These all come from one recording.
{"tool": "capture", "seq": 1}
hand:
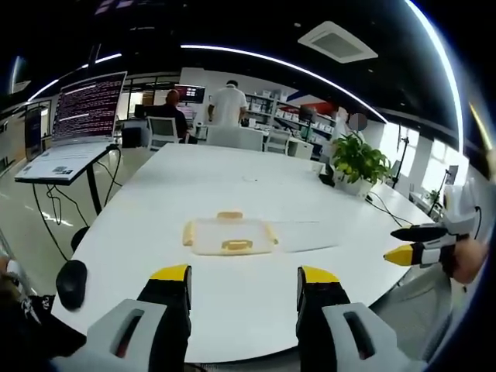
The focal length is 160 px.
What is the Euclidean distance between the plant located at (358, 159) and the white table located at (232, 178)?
Approximately 26.1 in.
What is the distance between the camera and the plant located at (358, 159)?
It's roughly 27.8 in from the lens.
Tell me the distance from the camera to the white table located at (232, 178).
25.8 in, roughly.
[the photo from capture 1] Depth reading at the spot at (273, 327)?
I'd estimate 7.0 in.
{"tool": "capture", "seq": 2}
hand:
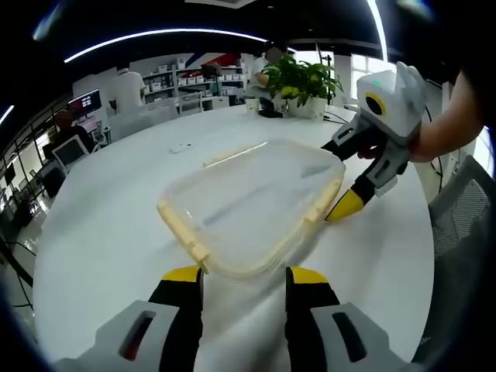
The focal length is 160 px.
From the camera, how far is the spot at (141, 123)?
It's roughly 31.1 in from the lens.
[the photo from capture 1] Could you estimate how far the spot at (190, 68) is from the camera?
Close to 174.3 in.
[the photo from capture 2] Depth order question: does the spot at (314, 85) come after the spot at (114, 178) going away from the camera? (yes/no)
yes
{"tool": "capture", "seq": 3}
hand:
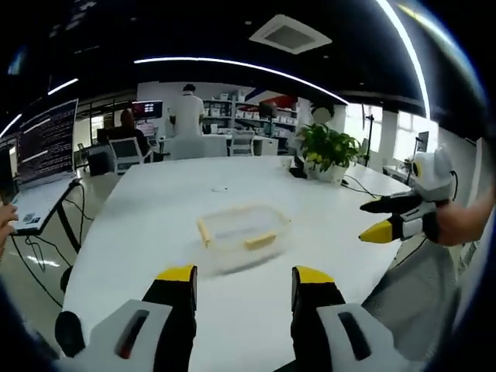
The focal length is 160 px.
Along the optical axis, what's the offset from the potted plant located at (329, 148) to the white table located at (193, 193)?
Roughly -6.6 in.
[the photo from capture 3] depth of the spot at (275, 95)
Roughly 233.0 in from the viewpoint.
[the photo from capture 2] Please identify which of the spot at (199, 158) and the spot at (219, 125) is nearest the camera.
The spot at (199, 158), it seems.
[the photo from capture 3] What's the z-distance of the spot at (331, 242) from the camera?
Around 14.8 in.
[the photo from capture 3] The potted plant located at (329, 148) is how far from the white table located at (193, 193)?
They're about 27.6 in apart.
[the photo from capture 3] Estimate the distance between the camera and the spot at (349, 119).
Maybe 202.4 in.
